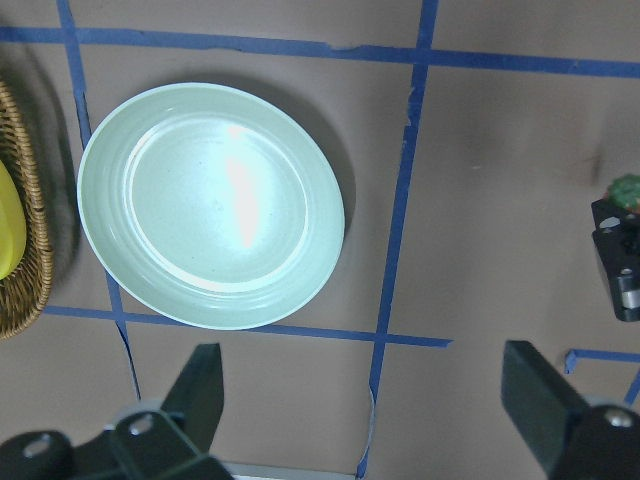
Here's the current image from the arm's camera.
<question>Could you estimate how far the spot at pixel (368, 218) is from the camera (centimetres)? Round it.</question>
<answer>Looks like 36cm.</answer>
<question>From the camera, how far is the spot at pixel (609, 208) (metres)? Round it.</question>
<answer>0.30m, roughly.</answer>
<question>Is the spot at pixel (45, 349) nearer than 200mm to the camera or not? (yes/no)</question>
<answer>no</answer>
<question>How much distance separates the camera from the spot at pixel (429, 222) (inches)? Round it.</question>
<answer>The camera is 14in from the spot at pixel (429, 222).</answer>
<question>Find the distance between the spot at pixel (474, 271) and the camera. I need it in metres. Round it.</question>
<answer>The depth is 0.38m.</answer>
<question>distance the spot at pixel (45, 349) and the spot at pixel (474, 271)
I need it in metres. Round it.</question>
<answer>About 0.40m.</answer>
